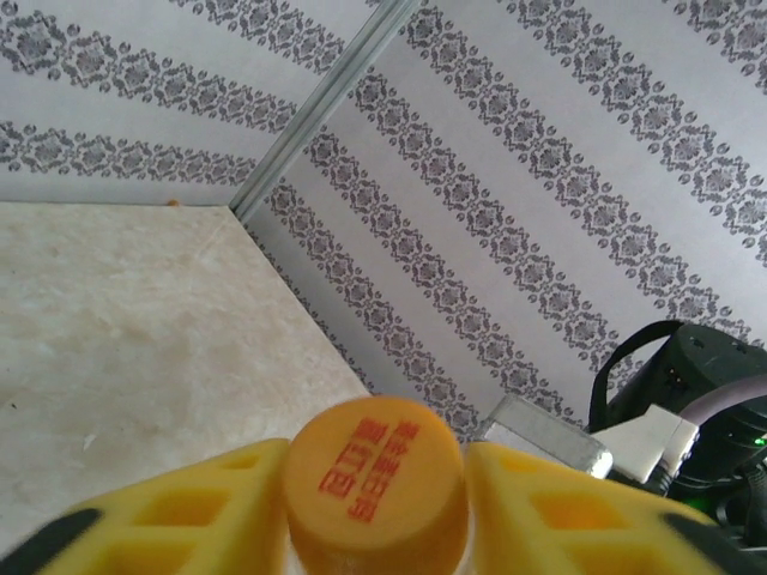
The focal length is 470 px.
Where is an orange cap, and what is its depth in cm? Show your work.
Position in the image: (374, 490)
Endpoints: (283, 485), (464, 485)
Span in the image = 464 - 283 = 181 px
Real span ≈ 2.9 cm
Depth = focal length × real span / span in the image = 470 × 2.9 / 181 = 7.5 cm
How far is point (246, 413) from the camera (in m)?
0.615
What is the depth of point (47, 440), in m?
0.433
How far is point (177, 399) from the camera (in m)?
0.558
